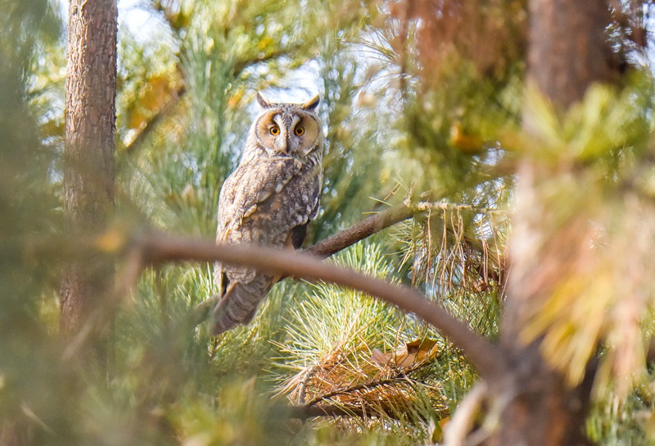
I need the actual distance from the owl at (267, 201) to the spot at (212, 96), not the on-screen one. Reply in plain English.
=> Between the owl at (267, 201) and the spot at (212, 96), the distance is 0.18 m.
I need the actual distance from the spot at (539, 366) to the spot at (483, 67), not the on-screen one. Reply in plain English.
=> Between the spot at (539, 366) and the spot at (483, 67), the distance is 0.24 m.
Can you tell how far the owl at (267, 201) is from the camera? Reply in plain English.
=> The z-distance from the camera to the owl at (267, 201) is 1.47 m.
